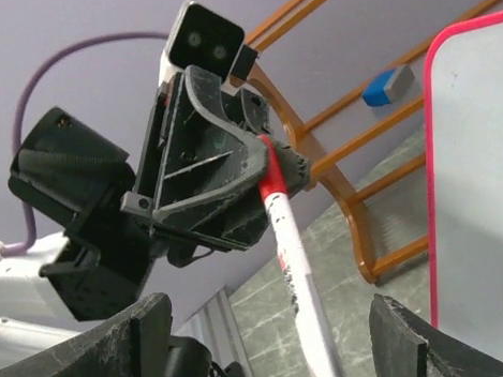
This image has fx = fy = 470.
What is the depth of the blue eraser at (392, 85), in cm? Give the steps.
Actual size: about 6.0 cm
Opposite edges: (363, 100), (413, 75)
Size in pixels = sqrt((413 - 363)^2 + (100 - 75)^2) = 56 px
Depth = focal length * actual size / size in pixels = 470 * 6.0 / 56 = 50.4 cm
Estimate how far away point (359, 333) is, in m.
0.539
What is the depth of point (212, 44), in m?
0.300
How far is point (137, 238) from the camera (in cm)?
34.5
